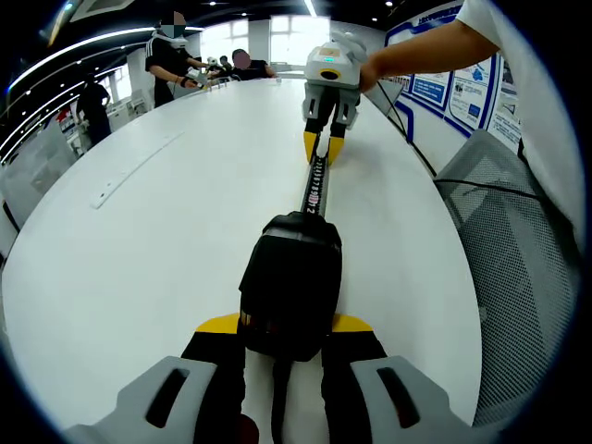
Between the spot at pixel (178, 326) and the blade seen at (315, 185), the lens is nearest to the spot at pixel (178, 326).
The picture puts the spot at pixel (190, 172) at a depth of 28cm.
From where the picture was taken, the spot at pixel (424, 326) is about 13cm away.
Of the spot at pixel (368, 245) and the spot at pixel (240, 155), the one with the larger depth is the spot at pixel (240, 155).
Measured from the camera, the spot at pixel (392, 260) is 18cm away.
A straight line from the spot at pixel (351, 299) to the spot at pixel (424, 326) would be 8cm long.
